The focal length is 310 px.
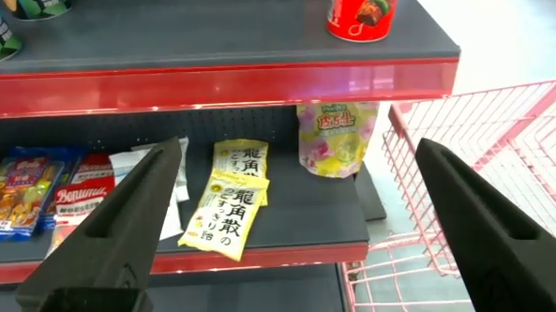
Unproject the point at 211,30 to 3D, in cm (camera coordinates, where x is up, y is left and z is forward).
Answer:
(13.5, 7.2, 33.3)

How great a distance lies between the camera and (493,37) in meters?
2.306

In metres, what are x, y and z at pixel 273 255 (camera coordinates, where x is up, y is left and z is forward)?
(-0.198, 0.010, 0.610)

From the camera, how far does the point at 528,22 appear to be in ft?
8.039

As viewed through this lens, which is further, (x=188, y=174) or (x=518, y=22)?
(x=518, y=22)

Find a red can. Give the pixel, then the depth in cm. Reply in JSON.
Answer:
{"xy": [361, 12], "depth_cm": 29.1}

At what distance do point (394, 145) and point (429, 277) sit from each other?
2.230 ft

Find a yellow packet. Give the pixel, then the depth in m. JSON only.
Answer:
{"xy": [232, 200], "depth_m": 0.644}

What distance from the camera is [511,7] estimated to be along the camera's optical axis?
2627 mm

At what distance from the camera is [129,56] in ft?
0.965

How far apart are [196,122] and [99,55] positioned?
442mm

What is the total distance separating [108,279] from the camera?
0.071 meters

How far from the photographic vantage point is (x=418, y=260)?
106.4 cm

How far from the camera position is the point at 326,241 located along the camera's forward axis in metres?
0.613

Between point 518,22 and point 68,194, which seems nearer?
point 68,194

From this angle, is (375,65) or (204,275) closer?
(375,65)

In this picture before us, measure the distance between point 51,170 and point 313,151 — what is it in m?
0.594

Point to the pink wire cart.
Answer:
[511,138]

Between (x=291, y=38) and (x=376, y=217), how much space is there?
100.8 centimetres

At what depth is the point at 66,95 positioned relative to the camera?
29.1cm
